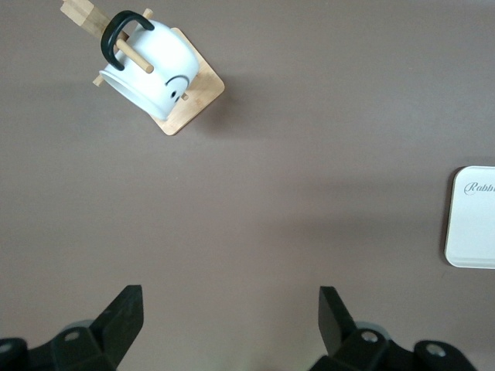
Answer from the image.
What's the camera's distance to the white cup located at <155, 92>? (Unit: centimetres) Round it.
I'd estimate 35 cm.
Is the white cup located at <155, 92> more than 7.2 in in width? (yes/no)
No
